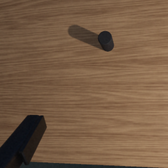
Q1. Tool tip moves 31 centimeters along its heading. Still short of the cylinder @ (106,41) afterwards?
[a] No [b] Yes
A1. [a] No

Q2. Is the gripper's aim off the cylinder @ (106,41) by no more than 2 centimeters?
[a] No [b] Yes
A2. [b] Yes

